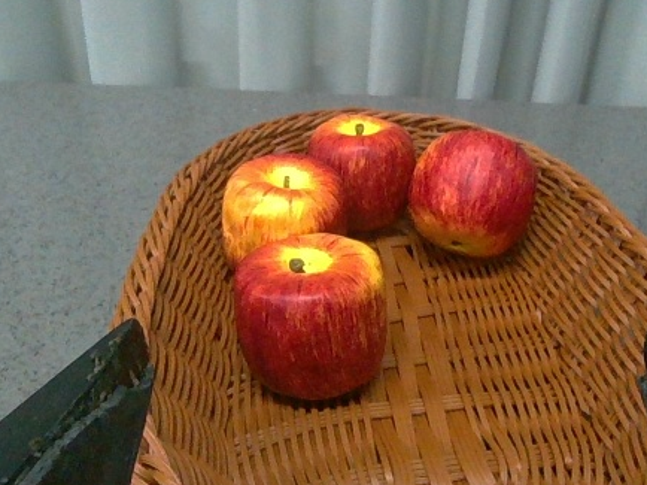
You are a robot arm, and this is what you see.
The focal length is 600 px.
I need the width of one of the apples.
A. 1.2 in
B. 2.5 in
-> B
